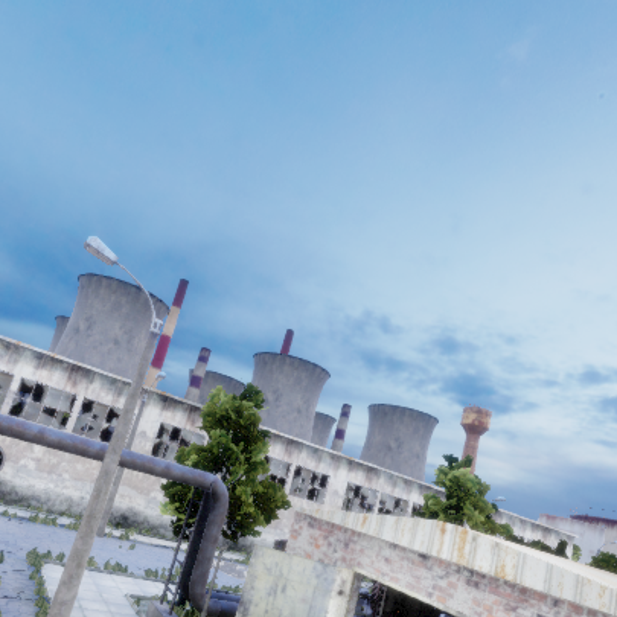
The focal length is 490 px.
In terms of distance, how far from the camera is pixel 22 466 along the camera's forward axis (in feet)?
93.7

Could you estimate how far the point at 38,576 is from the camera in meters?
16.0

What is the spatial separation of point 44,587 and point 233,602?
6.68 m

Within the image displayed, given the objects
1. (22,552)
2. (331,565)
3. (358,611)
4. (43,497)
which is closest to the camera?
(331,565)

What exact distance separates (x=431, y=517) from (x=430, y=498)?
1052 mm

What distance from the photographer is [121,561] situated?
22.0 metres

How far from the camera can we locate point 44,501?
2880 centimetres

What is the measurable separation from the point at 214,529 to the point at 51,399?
3523 centimetres

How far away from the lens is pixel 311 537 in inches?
563

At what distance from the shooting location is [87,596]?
15.5 meters

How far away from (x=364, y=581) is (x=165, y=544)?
19.5 m

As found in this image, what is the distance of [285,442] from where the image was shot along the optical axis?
1557 inches

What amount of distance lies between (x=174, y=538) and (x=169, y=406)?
9.62 m

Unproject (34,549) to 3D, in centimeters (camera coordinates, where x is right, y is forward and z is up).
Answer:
(-1150, 1806, -1018)

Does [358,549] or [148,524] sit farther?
[148,524]

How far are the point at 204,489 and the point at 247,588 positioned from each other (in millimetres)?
5101

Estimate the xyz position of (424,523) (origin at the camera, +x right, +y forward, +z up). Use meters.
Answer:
(2.67, 11.04, -5.12)

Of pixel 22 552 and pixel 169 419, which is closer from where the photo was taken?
pixel 22 552

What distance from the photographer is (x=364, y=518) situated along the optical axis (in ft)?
41.2

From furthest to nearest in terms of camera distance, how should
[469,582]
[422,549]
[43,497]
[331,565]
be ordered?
[43,497] > [331,565] > [422,549] > [469,582]

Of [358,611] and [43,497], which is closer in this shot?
[358,611]

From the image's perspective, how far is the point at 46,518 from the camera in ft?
83.6

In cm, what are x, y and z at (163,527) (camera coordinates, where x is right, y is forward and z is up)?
(-1058, 3259, -1622)
